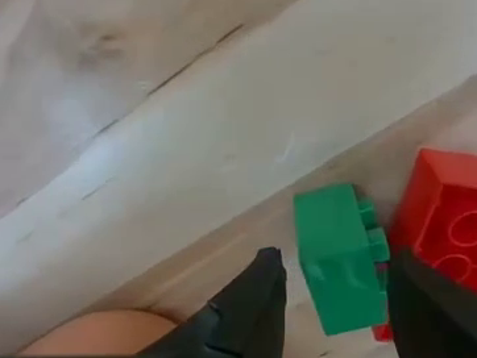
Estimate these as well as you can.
the green block near 340,258 width, estimated (cm) = 2.3
length (the green block near 340,258) (cm) = 4.4
camera range to the red block near 461,234 (cm) = 12.2
